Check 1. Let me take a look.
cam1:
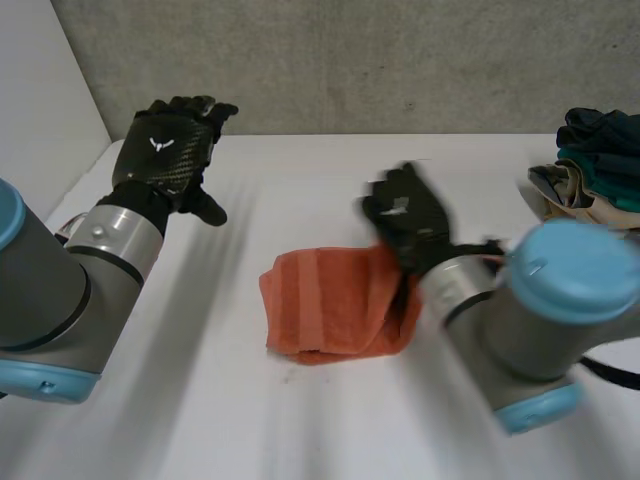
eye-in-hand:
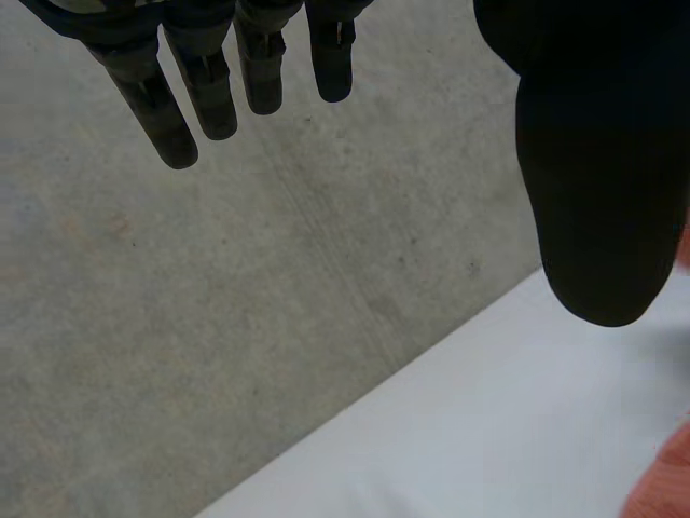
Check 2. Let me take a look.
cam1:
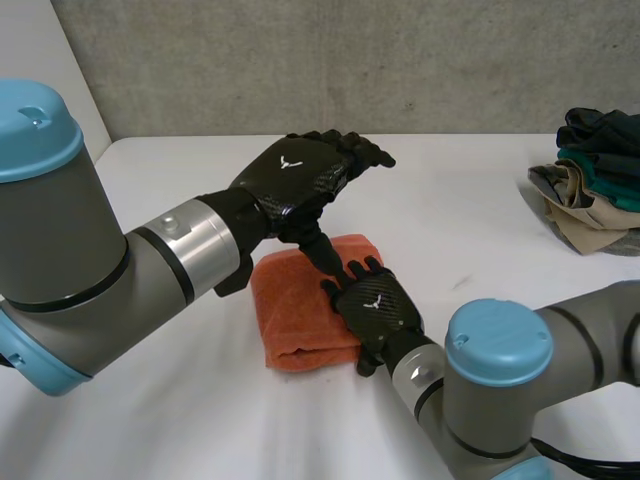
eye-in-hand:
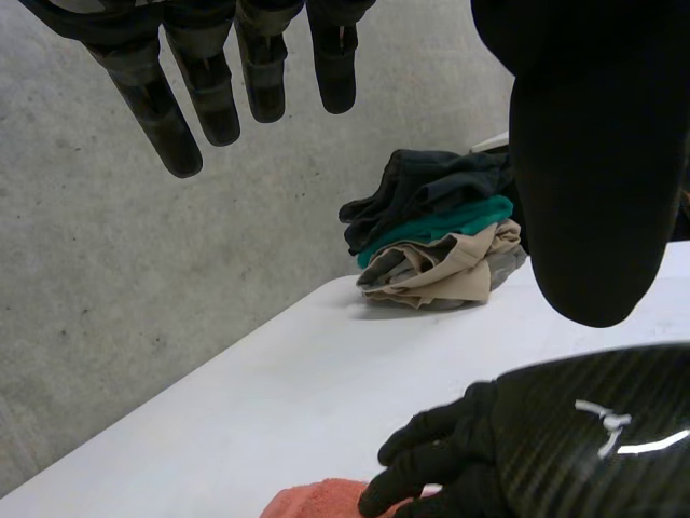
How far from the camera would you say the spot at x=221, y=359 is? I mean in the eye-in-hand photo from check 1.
62.0cm
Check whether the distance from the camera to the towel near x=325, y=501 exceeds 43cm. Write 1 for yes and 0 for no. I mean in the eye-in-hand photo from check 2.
0
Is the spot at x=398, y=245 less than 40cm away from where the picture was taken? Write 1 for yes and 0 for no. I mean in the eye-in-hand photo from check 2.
0
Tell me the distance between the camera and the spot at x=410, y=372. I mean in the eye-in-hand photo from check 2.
48.5cm
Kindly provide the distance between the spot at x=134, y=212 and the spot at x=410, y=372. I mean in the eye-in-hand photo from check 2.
50.0cm
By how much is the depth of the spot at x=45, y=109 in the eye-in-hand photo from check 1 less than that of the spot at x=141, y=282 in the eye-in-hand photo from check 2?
9.6cm
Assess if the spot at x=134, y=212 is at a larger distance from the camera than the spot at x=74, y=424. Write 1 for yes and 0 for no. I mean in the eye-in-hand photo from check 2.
1
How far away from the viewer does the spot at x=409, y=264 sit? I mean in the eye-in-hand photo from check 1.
71.4cm
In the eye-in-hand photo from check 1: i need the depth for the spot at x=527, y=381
45.5cm
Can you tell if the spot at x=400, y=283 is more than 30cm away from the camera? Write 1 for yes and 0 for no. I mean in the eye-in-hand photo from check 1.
1
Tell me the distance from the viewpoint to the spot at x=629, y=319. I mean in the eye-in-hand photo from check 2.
44.8cm
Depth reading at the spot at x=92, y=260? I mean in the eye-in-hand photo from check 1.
58.2cm
